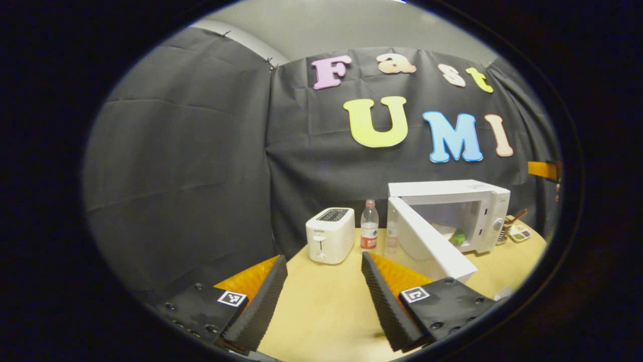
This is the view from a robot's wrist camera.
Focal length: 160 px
Prompt: Quick one: pixel <301, 72> or pixel <204, 160>, which is farther out from the camera? Answer in a sentence.
Response: Pixel <301, 72> lies farther out.

Prompt: Which of these two is further from the camera: pixel <307, 164>, pixel <193, 222>? Tell me briefly.
Response: Farther: pixel <307, 164>

Prompt: I'd like to know the distance between pixel <301, 72> and pixel <193, 222>. In millimeters, please. Tell me briefly.
Response: Looks like 1255 millimeters.

Prompt: What's the distance between pixel <307, 164> and pixel <407, 74>? In millimeters, please. Answer in a sentence.
Response: They're about 935 millimeters apart.

Prompt: Depth to pixel <445, 107>, please. In millimeters, please. Tell me briefly.
Response: About 617 millimeters from the camera.

Prompt: i need the depth for pixel <407, 74>
In millimeters, please. Tell me briefly.
Response: Roughly 680 millimeters from the viewpoint.

